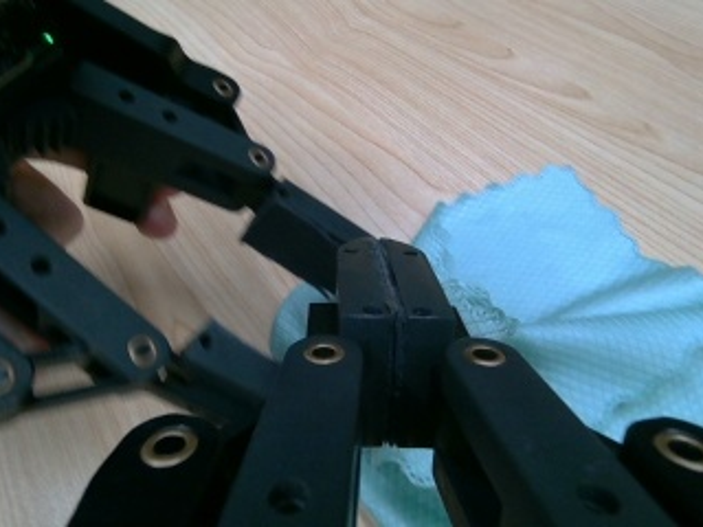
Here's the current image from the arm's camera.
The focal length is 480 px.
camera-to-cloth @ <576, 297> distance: 18 cm
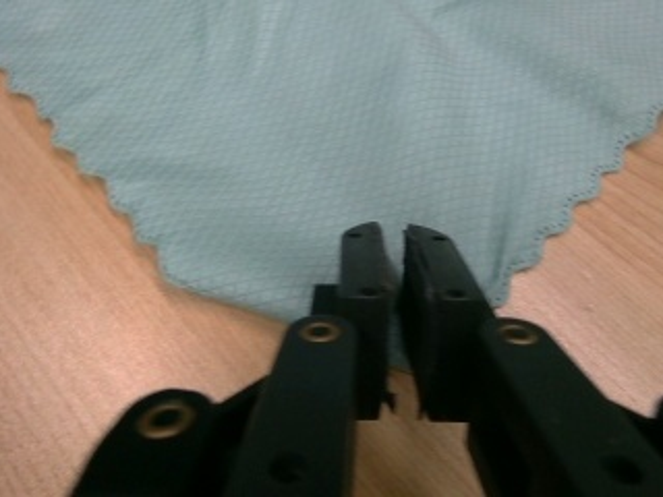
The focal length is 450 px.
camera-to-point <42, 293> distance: 12 cm
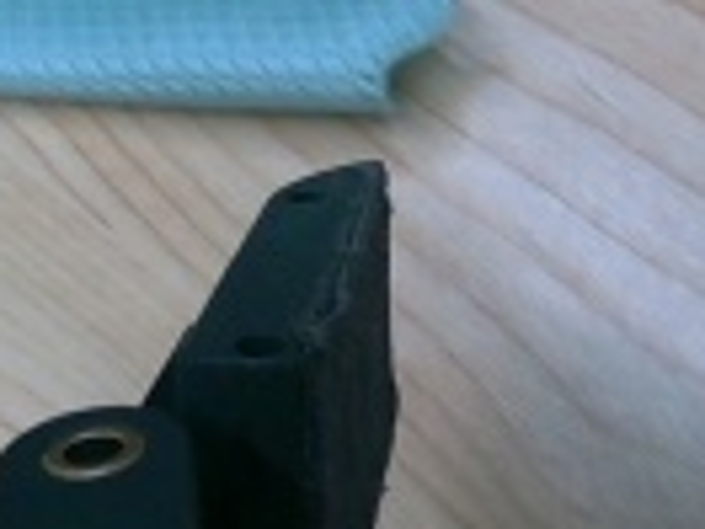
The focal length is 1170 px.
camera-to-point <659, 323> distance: 12 cm
